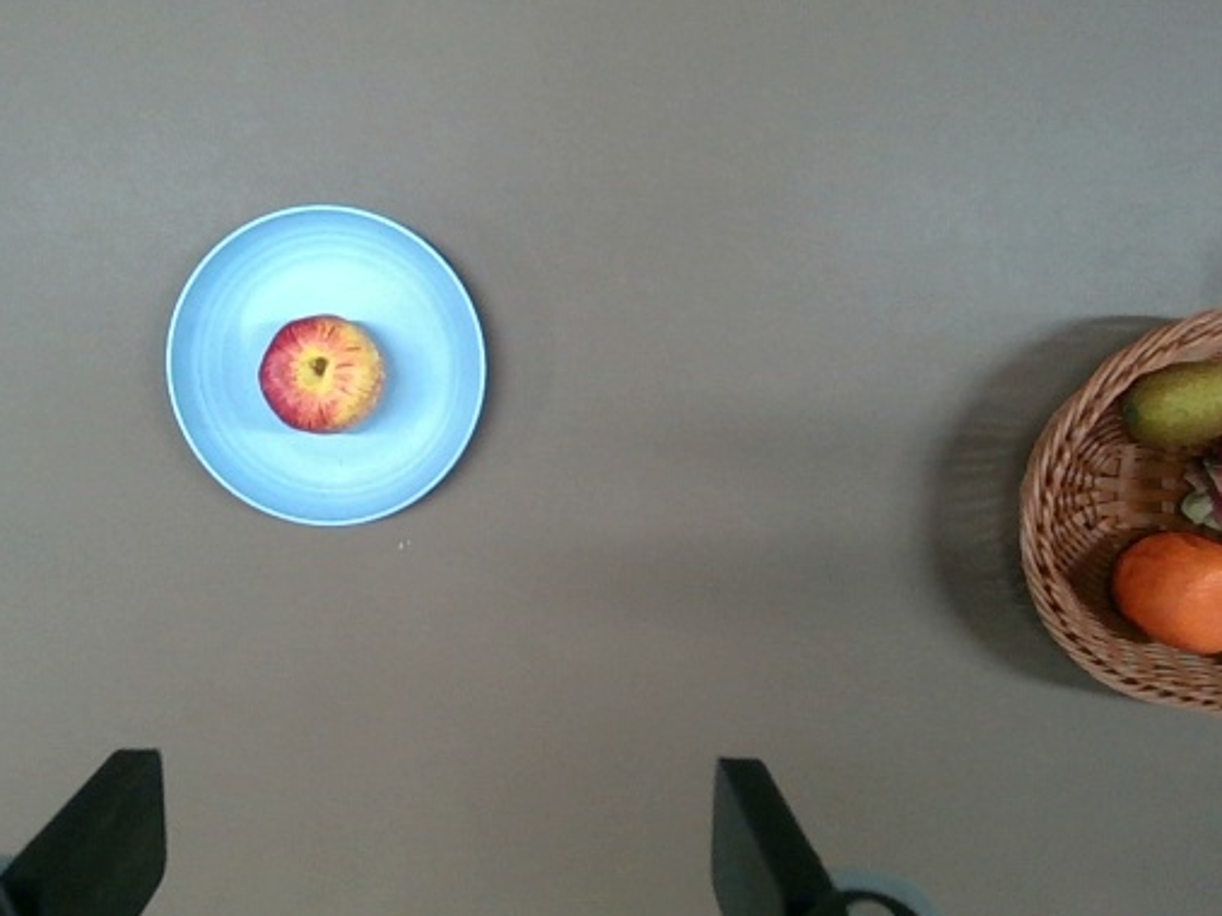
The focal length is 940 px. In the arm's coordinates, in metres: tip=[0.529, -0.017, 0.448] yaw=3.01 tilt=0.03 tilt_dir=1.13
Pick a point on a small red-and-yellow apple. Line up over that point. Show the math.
Small red-and-yellow apple: at (324, 365)
Spot straight below the gripper: (491, 470)
Gap right in the image: about -0.094 m
Gap up in the image: about 0.072 m
Image right, in the arm's axes = (cos(yaw), sin(yaw)) = (cos(3.01), sin(3.01)) = (-0.991, 0.131)
Image up, in the arm's axes = (-sin(yaw), cos(yaw)) = (-0.131, -0.991)
Move = gap right * image right + gap up * image up = -0.094 * (-0.991, 0.131) + 0.072 * (-0.131, -0.991) = (0.084, -0.084) m
Target = tip + move = (0.529, -0.017) + (0.084, -0.084) = (0.613, -0.101) m
Distance to move = sqrt(0.084^2 + (-0.084)^2) = 0.119 m
Lined up already (within 0.02 m)? 0.119 >= 0.02, so no
